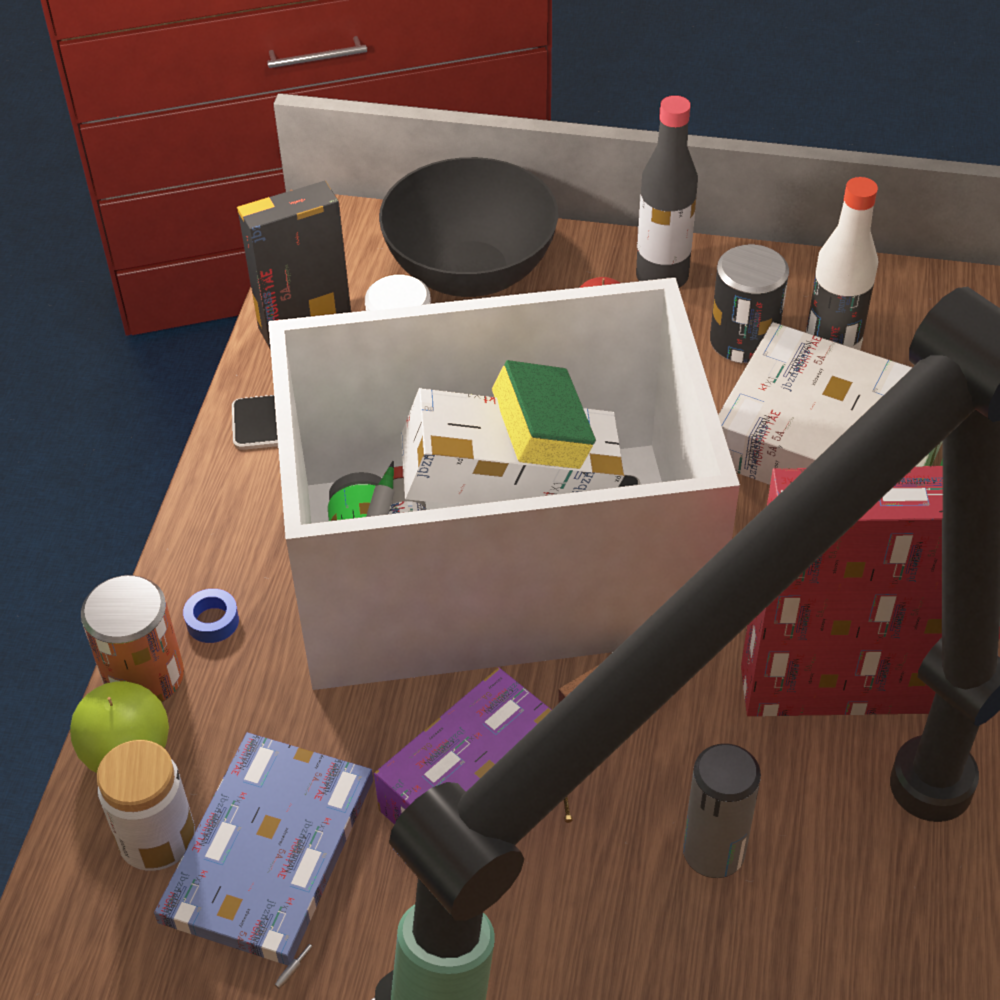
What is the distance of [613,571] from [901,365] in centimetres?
44.6

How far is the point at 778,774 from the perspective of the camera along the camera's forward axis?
1.486 m

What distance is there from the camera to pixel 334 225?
5.760 ft

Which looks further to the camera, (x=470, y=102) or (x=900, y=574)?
(x=470, y=102)

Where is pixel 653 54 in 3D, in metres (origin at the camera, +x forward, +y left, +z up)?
(3.442, -0.313, 0.908)

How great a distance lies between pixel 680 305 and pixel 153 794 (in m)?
0.641

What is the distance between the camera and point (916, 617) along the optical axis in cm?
141.2

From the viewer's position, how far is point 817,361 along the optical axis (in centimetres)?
173.4

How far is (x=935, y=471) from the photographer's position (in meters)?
1.346

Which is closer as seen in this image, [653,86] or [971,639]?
[971,639]

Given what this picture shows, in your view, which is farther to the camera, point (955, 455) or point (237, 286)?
point (237, 286)

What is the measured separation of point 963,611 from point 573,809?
1.374 feet

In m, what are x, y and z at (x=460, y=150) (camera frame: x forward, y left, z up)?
(1.944, 0.045, 0.402)

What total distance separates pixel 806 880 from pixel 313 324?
65.7 cm

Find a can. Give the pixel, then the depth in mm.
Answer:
(721,810), 1333 mm

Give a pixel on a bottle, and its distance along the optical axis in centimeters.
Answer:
[668, 200], 179.3 centimeters

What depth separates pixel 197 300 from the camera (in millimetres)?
2897

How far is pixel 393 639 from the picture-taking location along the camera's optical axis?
1.510 metres

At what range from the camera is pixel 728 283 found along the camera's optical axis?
1.742 m
